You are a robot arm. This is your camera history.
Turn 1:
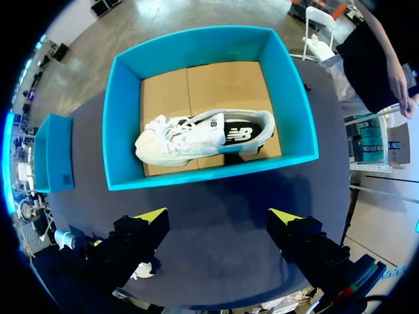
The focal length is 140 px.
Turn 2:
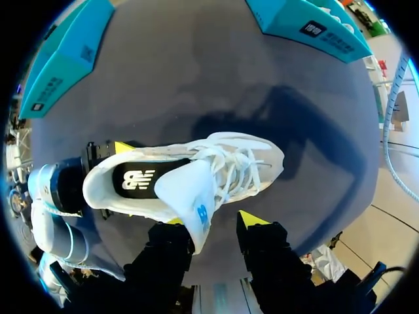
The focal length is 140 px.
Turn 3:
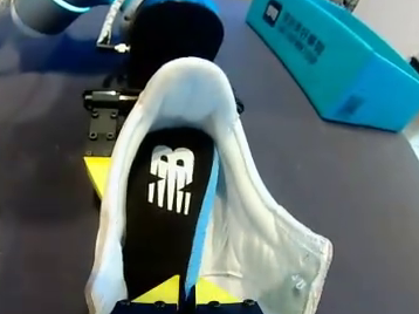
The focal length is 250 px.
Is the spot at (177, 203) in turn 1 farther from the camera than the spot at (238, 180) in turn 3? yep
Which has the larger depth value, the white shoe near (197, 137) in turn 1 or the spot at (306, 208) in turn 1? the spot at (306, 208) in turn 1
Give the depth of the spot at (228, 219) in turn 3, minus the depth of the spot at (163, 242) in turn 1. -192 mm
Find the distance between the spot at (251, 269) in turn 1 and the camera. 332 mm
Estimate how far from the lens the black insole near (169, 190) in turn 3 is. 125 mm
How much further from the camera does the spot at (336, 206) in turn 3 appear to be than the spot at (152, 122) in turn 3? 126 mm
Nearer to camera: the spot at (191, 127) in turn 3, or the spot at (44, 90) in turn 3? the spot at (191, 127) in turn 3
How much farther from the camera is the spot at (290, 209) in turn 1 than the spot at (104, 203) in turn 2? 204 mm
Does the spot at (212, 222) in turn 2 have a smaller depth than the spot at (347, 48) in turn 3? yep
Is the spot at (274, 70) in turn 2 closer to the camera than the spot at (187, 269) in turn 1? yep
